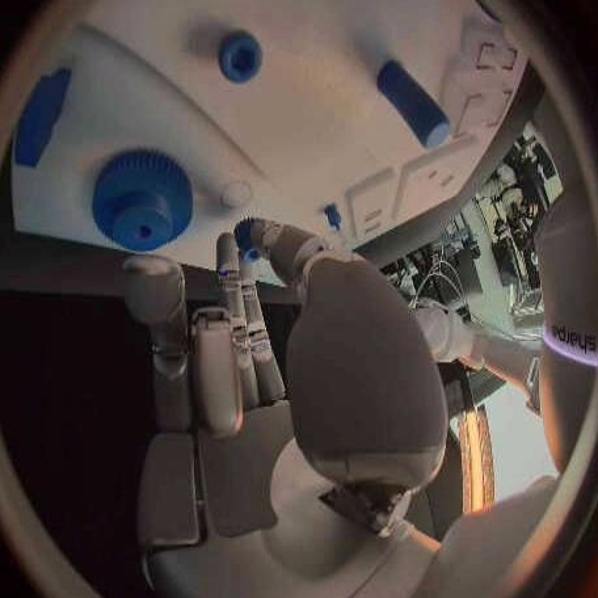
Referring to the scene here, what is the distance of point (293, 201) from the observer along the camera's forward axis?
14.3 centimetres

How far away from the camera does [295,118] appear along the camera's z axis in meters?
0.073

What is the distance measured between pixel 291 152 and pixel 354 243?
8.63 inches

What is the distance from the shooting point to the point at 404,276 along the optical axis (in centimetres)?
137.9

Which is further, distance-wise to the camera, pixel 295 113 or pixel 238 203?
pixel 238 203

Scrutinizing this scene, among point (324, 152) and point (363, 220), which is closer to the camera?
point (324, 152)

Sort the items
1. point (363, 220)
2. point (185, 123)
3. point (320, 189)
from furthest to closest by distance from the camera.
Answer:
point (363, 220), point (320, 189), point (185, 123)

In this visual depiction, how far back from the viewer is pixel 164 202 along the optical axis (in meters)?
0.070

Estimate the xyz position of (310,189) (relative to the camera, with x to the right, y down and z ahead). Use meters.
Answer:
(0.010, -0.073, 0.137)

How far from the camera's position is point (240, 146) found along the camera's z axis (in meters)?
0.074

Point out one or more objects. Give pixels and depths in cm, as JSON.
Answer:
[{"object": "blue gear", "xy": [140, 201], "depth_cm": 5.9}, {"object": "board", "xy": [319, 133], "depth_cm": 8.6}]

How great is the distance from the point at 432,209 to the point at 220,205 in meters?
0.354

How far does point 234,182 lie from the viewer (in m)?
0.102

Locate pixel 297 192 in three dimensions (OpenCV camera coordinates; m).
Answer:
(-0.001, -0.070, 0.134)

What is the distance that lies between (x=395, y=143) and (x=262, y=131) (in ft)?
0.364

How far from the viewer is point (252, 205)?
12.8 cm

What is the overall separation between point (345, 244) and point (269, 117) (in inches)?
9.10

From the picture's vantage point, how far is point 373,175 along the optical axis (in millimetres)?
145
